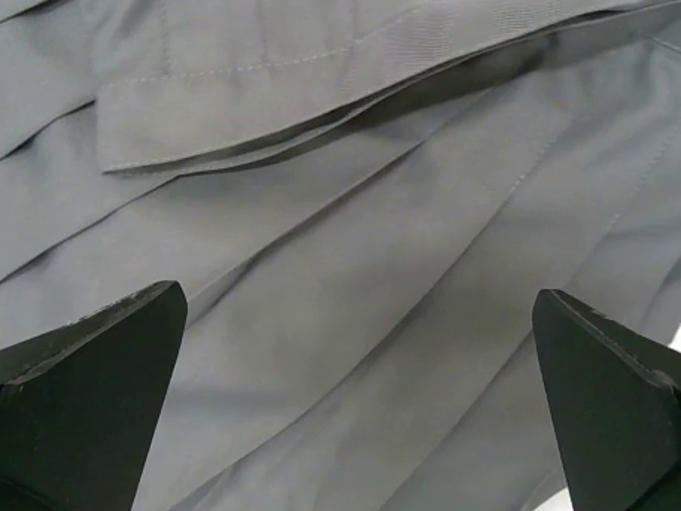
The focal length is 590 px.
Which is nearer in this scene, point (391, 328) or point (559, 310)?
point (559, 310)

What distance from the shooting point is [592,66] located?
9.99 inches

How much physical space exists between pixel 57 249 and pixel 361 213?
0.493 feet

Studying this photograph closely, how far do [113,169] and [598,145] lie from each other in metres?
0.23

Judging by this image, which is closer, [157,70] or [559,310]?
[559,310]

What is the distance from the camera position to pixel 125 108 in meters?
0.28

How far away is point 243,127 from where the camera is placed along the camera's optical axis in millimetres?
274

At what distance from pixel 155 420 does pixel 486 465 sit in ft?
0.70

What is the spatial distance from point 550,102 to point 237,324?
0.599 ft

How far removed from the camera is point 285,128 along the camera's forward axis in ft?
0.88

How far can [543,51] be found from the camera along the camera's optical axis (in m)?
0.26

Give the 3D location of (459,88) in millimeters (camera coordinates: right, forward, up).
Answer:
(56, 267, 78)

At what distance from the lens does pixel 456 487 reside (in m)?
0.30

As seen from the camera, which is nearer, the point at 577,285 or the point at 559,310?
the point at 559,310

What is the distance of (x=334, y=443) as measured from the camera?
29.7 centimetres

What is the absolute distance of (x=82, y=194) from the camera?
0.29 meters

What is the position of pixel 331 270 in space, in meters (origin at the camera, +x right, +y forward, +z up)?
(-0.004, 0.286, -0.007)

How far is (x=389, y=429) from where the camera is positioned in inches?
11.64

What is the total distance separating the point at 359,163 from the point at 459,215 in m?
0.06

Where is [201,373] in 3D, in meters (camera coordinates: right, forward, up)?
(-0.066, 0.288, -0.056)

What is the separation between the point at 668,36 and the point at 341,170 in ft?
0.50
